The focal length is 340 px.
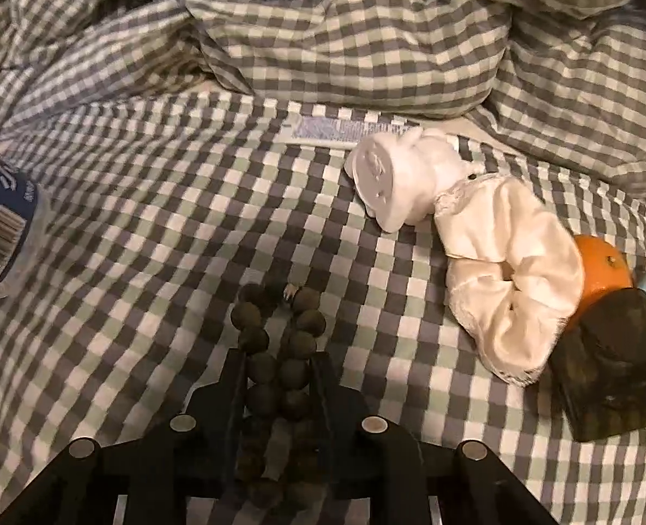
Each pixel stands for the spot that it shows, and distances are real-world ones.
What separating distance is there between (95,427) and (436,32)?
0.299 meters

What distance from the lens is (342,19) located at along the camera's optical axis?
0.196m

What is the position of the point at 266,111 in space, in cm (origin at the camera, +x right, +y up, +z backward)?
(-3.8, 11.0, -22.6)

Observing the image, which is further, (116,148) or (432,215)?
(116,148)

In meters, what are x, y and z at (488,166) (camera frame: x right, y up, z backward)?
(0.110, 0.063, -0.197)

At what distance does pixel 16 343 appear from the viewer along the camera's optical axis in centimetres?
12.3

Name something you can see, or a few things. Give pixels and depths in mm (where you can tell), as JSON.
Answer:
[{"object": "bead bracelet", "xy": [278, 343]}, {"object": "checked cloth", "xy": [148, 212], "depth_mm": 177}]

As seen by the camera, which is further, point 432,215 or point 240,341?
point 432,215

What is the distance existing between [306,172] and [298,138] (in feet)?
0.099

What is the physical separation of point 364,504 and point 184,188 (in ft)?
0.613

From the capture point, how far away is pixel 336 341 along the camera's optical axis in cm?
13.9

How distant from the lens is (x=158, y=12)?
200 mm

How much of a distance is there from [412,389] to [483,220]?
0.246 ft

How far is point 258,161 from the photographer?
19.8cm

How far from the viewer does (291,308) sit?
14.3 centimetres

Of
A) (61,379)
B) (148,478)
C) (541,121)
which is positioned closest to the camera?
(148,478)

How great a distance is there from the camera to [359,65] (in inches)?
7.96

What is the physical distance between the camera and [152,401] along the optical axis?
0.116 metres
